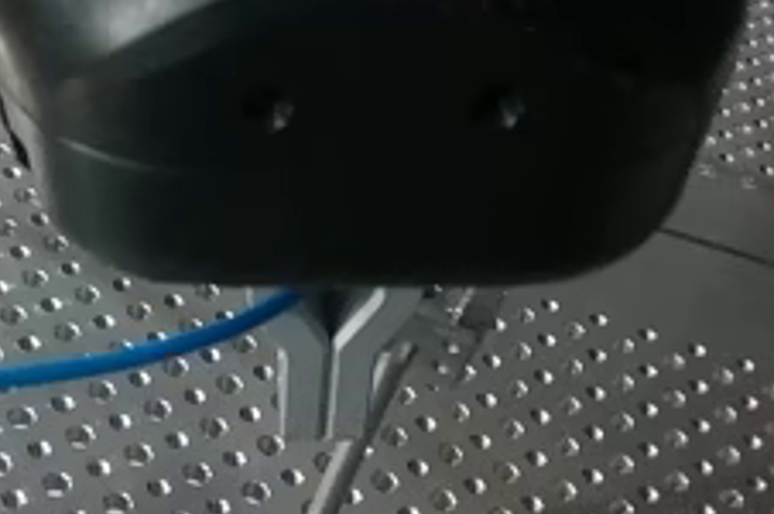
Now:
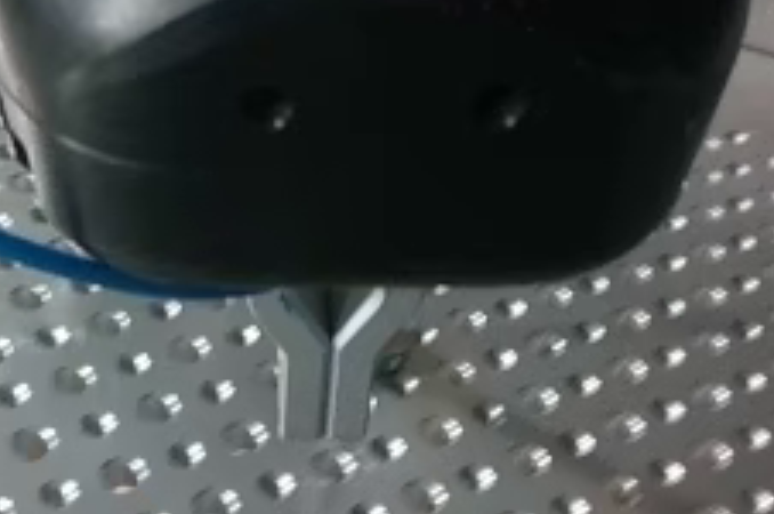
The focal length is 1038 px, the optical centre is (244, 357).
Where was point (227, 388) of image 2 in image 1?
out of view
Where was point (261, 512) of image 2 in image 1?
out of view
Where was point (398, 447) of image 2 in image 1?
out of view
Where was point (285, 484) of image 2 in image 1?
out of view
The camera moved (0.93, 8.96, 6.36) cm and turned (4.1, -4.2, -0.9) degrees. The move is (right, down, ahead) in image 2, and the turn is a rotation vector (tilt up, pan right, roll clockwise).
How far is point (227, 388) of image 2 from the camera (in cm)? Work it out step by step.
In image 1: out of view, so can't triangulate
Depth: about 23.5 cm
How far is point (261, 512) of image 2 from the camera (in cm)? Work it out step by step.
In image 1: out of view, so can't triangulate
Depth: about 21.2 cm
